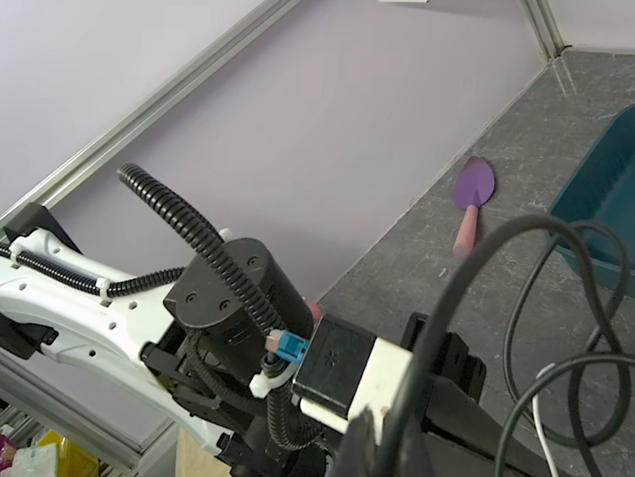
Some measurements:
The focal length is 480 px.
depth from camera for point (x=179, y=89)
69.0 cm
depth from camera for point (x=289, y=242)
83.8 cm
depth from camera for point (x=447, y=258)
70.2 cm
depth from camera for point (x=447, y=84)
84.5 cm
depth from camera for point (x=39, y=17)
63.3 cm
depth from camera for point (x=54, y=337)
50.1 cm
